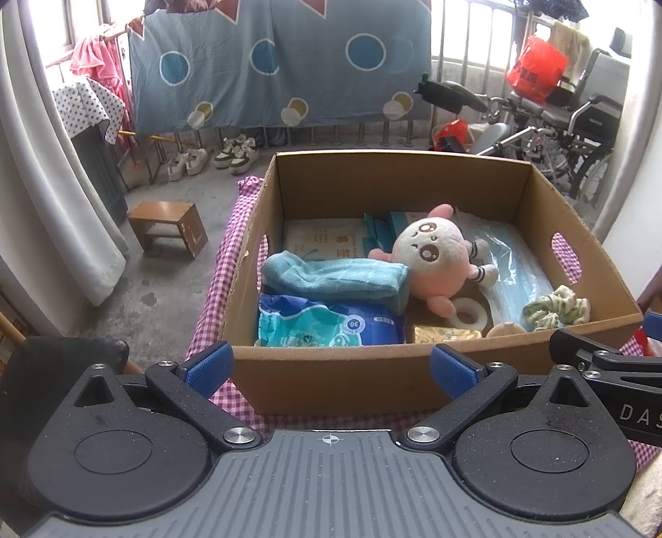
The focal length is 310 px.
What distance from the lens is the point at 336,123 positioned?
5.263ft

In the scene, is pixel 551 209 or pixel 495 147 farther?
pixel 495 147

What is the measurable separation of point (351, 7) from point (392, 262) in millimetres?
1521

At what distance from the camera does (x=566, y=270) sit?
306 mm

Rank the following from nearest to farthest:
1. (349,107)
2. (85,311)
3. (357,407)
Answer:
1. (357,407)
2. (85,311)
3. (349,107)

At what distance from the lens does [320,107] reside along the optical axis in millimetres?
1529

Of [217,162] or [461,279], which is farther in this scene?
[217,162]

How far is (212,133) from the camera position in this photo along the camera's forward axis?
1.634 metres

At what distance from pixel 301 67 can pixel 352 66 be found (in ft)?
0.866

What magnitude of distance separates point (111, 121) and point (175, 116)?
0.520 metres

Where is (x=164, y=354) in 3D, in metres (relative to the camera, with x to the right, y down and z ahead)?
(-0.505, 0.243, 0.820)

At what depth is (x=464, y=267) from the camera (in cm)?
30.4

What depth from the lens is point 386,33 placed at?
1218 mm

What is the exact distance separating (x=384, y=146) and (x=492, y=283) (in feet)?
5.133

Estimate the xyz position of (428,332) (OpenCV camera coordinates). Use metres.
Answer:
(0.093, 0.056, 0.288)

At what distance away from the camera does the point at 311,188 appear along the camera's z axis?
39.8 cm

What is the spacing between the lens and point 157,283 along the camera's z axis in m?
1.010

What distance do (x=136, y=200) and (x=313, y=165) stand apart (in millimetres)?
1510

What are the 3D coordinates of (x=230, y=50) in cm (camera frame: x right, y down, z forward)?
(-53.1, -116.6, 125.6)

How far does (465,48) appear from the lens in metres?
1.256

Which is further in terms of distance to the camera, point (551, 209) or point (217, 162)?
point (217, 162)

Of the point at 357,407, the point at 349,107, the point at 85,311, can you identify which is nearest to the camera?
the point at 357,407

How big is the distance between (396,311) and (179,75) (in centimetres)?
177.1
